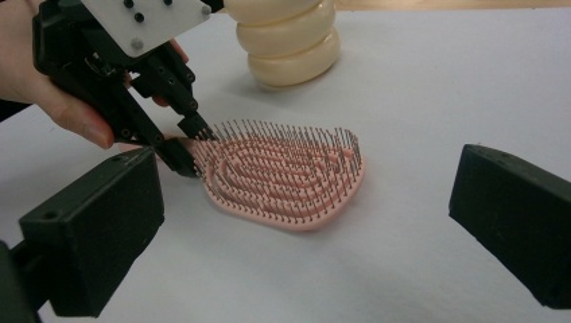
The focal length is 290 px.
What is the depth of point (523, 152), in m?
0.175
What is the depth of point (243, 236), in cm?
18.9
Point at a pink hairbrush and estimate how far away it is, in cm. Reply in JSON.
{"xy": [280, 171], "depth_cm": 21.2}
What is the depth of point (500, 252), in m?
0.077
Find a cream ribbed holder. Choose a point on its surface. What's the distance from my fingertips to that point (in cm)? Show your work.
Where the fingertips would meet: pixel (308, 178), depth ≈ 11.2 cm
Cream ribbed holder: pixel (286, 32), depth ≈ 26.4 cm
Forward = object depth − fingertip depth = 26.4 − 11.2 = 15.2 cm
Right of the fingertips ≈ -0.8 cm
Down from the fingertips ≈ -12.2 cm
Total distance = √(forward² + right² + down²) = √(15.2² + (-0.8)² + (-12.2)²) = 19.5 cm
